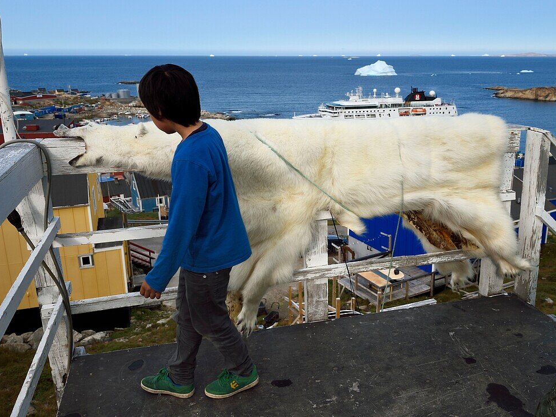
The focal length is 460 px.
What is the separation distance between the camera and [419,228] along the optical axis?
122 inches

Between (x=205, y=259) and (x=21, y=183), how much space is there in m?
0.78

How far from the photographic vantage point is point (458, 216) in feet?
8.77

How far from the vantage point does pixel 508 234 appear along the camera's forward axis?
2712 millimetres

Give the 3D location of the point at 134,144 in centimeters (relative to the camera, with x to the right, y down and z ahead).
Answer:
(-69, -30, 220)

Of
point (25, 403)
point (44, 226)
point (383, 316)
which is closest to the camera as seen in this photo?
point (25, 403)

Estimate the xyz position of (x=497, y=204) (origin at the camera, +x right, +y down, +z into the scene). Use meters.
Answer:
(1.29, -0.02, 2.74)

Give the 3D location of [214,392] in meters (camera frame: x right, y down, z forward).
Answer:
(-0.29, 0.83, 2.08)

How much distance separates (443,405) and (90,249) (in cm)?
1138

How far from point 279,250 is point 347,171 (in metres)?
0.55

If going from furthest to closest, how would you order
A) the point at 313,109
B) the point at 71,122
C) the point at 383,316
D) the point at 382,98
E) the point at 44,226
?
the point at 313,109 → the point at 382,98 → the point at 71,122 → the point at 383,316 → the point at 44,226

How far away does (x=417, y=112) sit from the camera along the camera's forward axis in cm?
3985

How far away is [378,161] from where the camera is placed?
2.48 m

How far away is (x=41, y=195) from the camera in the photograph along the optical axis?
217cm

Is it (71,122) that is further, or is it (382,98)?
(382,98)

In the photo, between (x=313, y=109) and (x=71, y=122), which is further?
(x=313, y=109)

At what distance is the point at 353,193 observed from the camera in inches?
96.6

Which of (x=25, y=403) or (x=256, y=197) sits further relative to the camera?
(x=256, y=197)

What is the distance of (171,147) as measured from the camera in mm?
2211

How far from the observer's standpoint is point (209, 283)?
76.5 inches

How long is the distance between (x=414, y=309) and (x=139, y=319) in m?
11.2

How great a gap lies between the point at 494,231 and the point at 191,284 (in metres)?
1.80

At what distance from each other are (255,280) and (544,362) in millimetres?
1520
